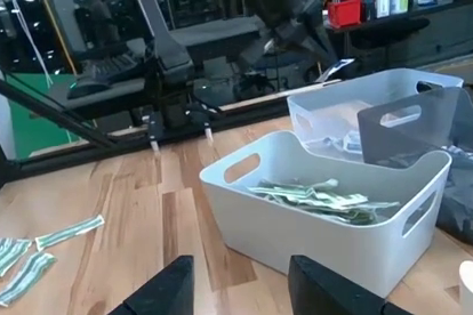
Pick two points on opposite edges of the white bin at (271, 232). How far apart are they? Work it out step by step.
Actual size ≈ 21.5 cm
Edges: (200, 173), (433, 229)
Size in pixels = sqrt((433 - 200)^2 + (229 - 173)^2) = 240 px
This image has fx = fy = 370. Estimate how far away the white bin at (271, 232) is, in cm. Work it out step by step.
Distance = focal length * actual size / size in pixels = 370 * 21.5 / 240 = 33.1 cm
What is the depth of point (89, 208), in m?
0.562
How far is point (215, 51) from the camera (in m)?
1.091
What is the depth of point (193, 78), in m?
0.724
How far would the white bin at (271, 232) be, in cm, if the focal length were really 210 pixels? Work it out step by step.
Distance = focal length * actual size / size in pixels = 210 * 21.5 / 240 = 18.8 cm
